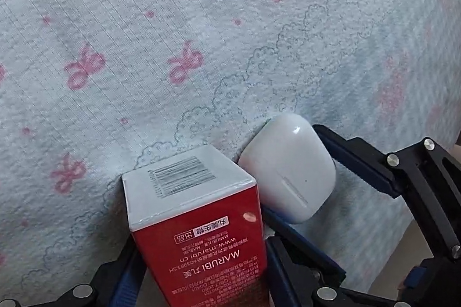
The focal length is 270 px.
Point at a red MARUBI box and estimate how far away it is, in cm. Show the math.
Position in the image: (202, 255)
Edge pixels: (152, 275), (262, 234)
Apparent span = √((262 − 152)² + (275 − 234)²) = 117 px
Actual span ≈ 3.9 cm
Depth = focal length × actual span ÷ apparent span = 270 × 3.9 ÷ 117 = 9.0 cm
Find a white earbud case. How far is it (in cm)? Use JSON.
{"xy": [287, 174], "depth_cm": 11.3}
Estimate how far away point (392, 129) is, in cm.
16.7
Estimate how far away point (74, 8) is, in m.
0.069
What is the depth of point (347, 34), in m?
0.118
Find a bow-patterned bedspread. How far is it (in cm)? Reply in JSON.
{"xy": [74, 80], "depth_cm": 7.9}
